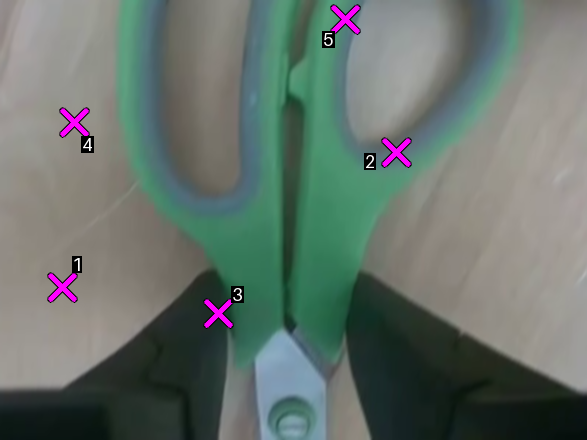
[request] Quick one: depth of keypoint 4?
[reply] I'd say 9.4 cm.
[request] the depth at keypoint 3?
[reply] 8.6 cm from the camera.
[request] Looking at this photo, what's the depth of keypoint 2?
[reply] Roughly 9.2 cm from the viewpoint.
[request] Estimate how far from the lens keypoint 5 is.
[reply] 8.3 cm or so.
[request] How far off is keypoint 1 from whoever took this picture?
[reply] Somewhere near 10.2 cm.
